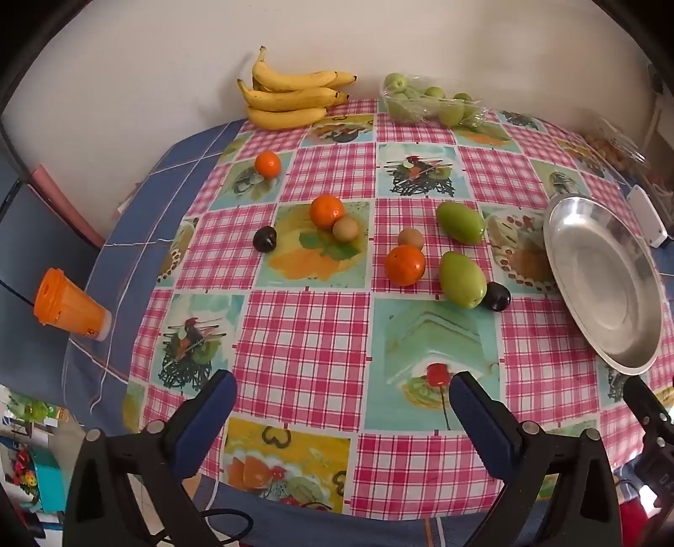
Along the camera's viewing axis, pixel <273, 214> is 30 cm out.
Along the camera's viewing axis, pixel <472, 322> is 21 cm out.
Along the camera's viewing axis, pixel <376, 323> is 22 cm out.
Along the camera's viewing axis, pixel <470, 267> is 20 cm out.
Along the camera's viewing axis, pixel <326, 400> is 20 cm out.
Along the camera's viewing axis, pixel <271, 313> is 24 cm out.
